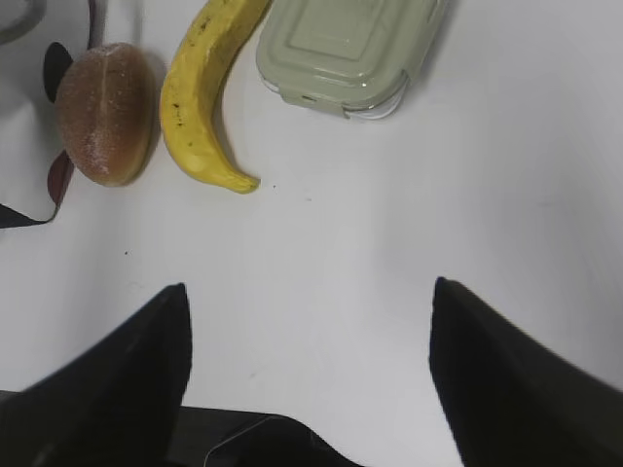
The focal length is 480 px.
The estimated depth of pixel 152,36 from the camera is 16.6 in.
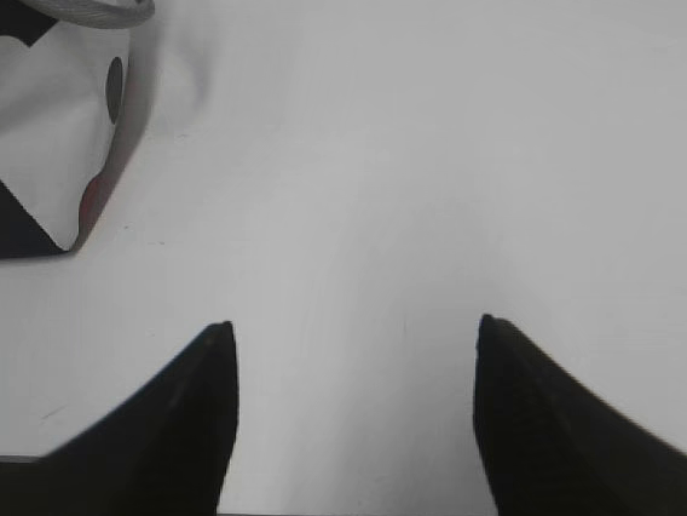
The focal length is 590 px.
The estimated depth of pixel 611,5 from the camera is 20.5 in.
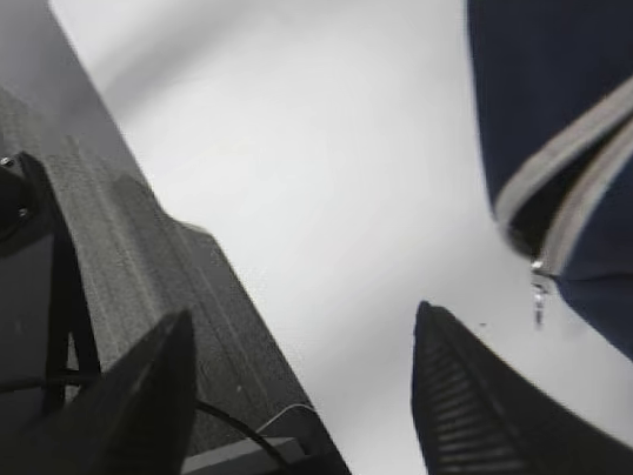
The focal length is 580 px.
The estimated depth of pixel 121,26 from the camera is 24.3 in.
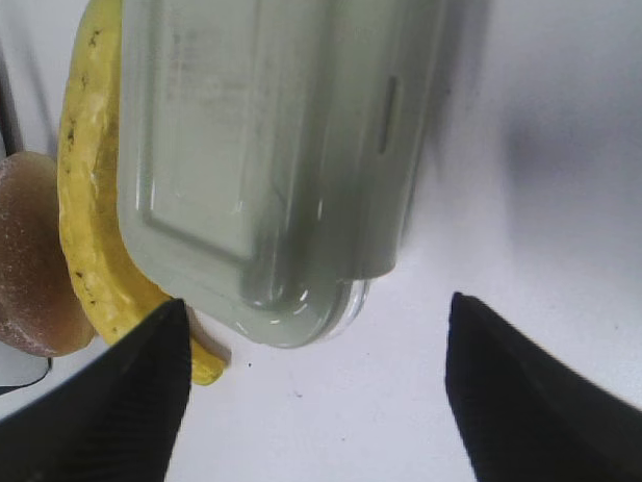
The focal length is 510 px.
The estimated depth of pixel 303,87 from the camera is 4.7 in.
